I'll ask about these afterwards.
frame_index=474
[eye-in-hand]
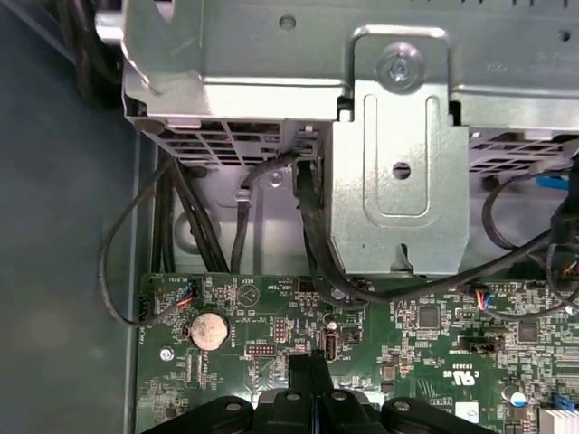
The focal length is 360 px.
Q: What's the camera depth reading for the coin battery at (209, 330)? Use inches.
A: 7.6
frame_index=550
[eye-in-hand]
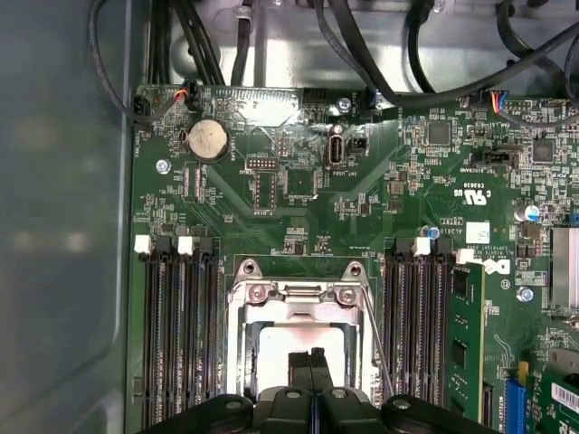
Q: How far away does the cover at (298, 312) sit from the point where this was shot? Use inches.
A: 7.2
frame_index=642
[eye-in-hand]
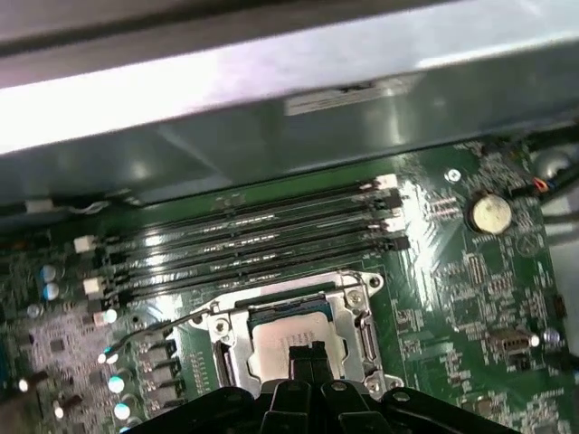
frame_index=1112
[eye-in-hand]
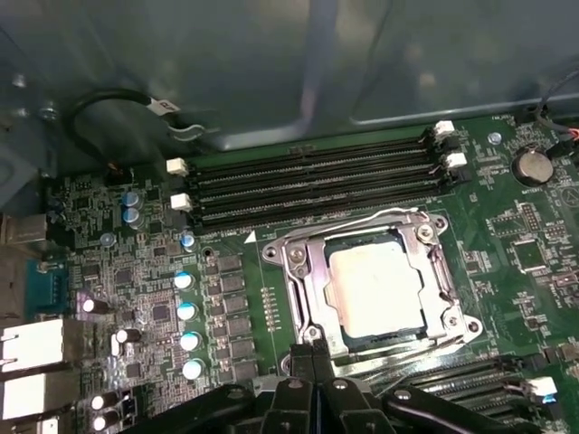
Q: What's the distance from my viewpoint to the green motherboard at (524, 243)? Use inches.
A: 7.8
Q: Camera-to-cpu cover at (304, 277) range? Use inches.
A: 7.1
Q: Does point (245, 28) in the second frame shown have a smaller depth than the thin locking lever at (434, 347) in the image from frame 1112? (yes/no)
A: No.
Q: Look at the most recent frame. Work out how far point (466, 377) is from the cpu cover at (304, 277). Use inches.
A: 3.6
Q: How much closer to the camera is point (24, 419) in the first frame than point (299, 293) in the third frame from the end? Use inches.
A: 2.7
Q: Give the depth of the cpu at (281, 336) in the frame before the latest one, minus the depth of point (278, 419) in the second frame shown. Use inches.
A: 3.5
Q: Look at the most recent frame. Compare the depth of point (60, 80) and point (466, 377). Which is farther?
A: point (466, 377)
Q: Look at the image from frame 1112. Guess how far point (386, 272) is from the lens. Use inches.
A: 7.0
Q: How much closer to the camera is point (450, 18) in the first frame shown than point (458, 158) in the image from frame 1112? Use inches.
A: 2.5
